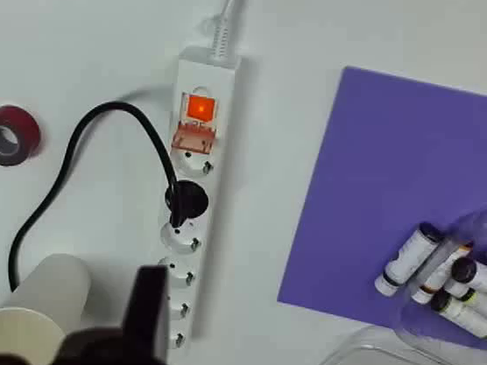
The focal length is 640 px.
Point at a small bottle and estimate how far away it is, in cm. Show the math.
Location: (417, 249)
Edge pixels: (381, 293), (435, 226)
Span in the image = sqrt((435 - 381)**2 + (293 - 226)**2) = 86 px
True span ~ 8.3 cm
Distance = focal length * true span / span in the image = 640 * 8.3 / 86 = 61.8 cm
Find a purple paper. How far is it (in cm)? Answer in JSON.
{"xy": [436, 149], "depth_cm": 55.8}
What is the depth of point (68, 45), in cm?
55.1
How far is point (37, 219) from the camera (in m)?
0.650
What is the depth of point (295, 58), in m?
0.532
